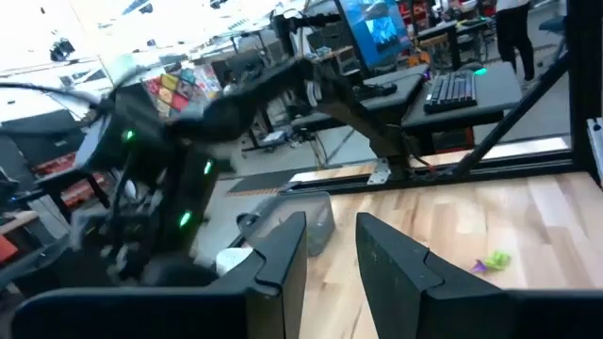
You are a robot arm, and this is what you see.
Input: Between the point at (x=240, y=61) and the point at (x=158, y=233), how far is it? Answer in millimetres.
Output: 4702mm
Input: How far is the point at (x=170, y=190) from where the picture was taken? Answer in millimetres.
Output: 316mm
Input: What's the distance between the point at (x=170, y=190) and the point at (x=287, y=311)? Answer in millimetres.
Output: 288mm
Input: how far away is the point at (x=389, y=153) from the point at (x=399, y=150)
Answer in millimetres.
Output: 26mm
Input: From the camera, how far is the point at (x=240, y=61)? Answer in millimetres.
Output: 4599mm
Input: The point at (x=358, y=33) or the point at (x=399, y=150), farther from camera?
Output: The point at (x=358, y=33)
